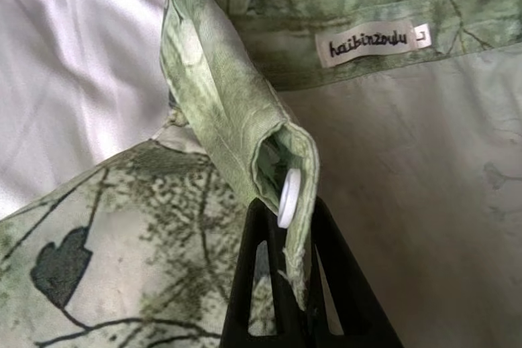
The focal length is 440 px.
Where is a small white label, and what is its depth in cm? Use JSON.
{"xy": [373, 41], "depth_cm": 19.8}
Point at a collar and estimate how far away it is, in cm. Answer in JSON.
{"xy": [227, 103], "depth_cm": 13.3}
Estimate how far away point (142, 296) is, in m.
0.13
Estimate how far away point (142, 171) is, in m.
0.15
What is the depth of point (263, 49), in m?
0.19
